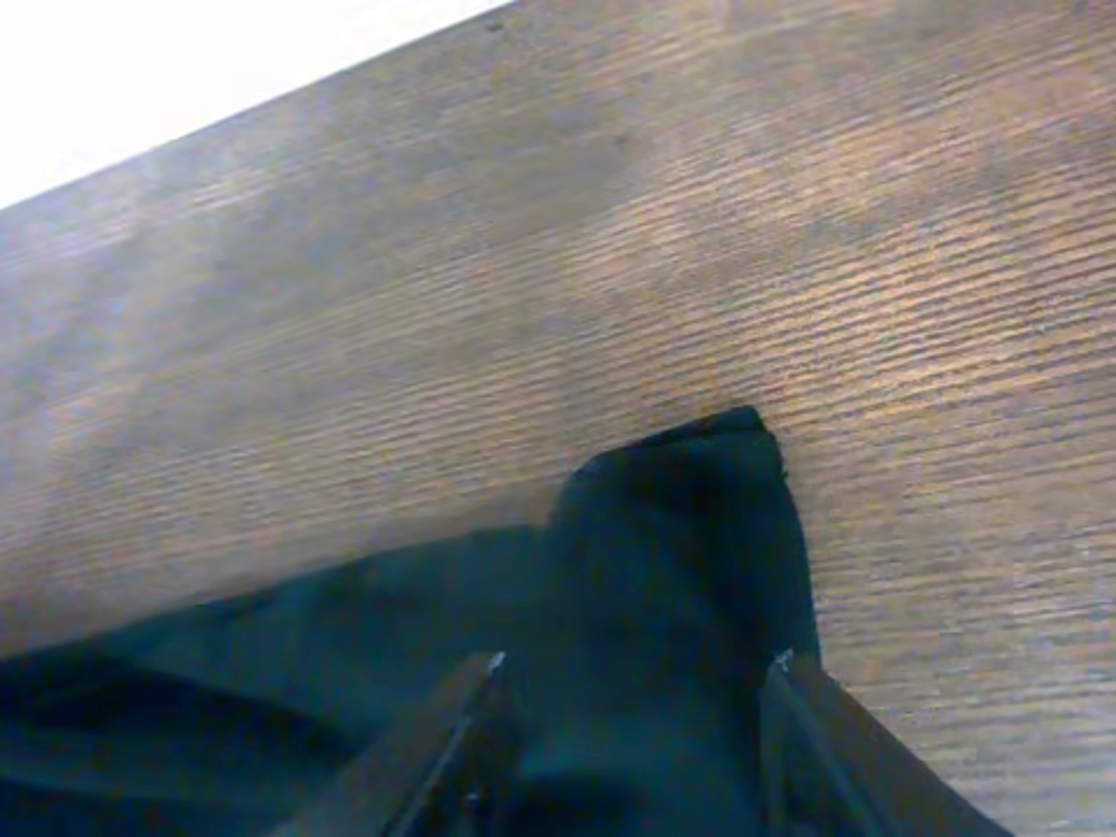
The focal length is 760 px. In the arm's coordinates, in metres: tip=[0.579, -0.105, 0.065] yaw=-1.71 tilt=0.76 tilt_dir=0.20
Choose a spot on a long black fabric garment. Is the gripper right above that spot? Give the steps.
Long black fabric garment: at (168, 728)
Going straight down, the gripper lands at: (732, 668)
Gap right in the image ~ -0.154 m
Gap up in the image ~ -0.021 m
Image right, in the arm's axes = (cos(yaw), sin(yaw)) = (cos(-1.71), sin(-1.71)) = (-0.139, -0.990)
Image up, in the arm's axes = (-sin(yaw), cos(yaw)) = (0.990, -0.139)
Move = gap right * image right + gap up * image up = -0.154 * (-0.139, -0.990) + (-0.021) * (0.990, -0.139) = (0.001, 0.155) m
New position = tip + move = (0.579, -0.105) + (0.001, 0.155) = (0.580, 0.050) m
Distance to move = sqrt(0.001**2 + 0.155**2) = 0.155 m
Lined up (within 0.02 m)? 0.155 >= 0.02, so no
